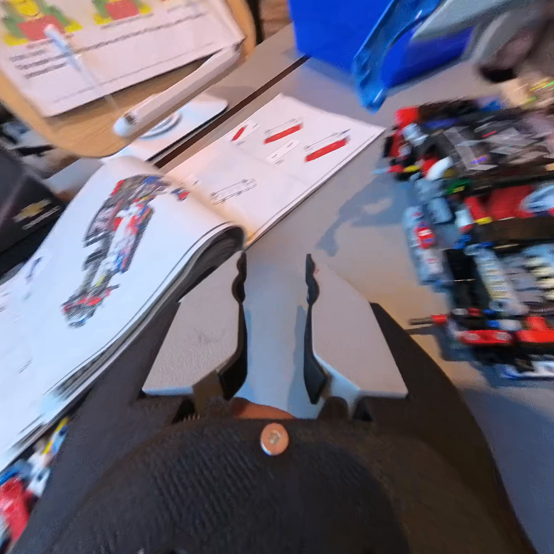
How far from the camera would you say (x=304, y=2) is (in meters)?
0.391

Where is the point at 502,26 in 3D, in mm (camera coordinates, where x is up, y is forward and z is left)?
(147, 136, -132)

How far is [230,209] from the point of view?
0.265 metres

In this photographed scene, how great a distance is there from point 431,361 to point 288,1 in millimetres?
630

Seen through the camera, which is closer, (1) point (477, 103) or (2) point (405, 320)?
(2) point (405, 320)

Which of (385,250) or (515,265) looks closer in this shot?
(515,265)

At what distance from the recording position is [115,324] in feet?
0.607

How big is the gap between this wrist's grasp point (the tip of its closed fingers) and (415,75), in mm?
400

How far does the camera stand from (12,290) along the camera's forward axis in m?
0.256

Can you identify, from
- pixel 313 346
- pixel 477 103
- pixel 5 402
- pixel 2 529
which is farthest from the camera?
pixel 477 103

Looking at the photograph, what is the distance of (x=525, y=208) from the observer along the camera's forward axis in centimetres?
16.0

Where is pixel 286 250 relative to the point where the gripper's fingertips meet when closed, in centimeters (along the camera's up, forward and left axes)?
(1.1, 7.7, -1.0)

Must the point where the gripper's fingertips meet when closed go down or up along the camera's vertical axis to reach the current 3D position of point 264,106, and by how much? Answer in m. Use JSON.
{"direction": "up", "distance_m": 0.259}

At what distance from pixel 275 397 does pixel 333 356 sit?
0.114m

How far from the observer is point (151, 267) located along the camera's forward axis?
0.195 metres

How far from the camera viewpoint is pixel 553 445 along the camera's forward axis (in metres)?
0.130

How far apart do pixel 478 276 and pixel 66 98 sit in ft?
1.353

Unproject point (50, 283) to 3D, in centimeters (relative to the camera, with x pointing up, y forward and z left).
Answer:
(-0.7, 23.5, 22.9)

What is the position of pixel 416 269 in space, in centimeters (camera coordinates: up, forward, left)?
(0.7, 19.7, -11.8)

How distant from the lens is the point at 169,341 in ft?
0.252

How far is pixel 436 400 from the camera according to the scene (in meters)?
0.061

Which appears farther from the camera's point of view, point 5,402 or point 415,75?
point 415,75

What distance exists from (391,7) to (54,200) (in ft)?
1.336

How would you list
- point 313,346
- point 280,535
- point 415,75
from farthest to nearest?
point 415,75, point 313,346, point 280,535

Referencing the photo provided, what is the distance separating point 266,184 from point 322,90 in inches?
9.23

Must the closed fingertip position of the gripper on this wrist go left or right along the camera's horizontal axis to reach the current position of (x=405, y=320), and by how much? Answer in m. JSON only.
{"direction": "right", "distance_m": 0.098}

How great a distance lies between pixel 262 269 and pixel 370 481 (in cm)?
18.8
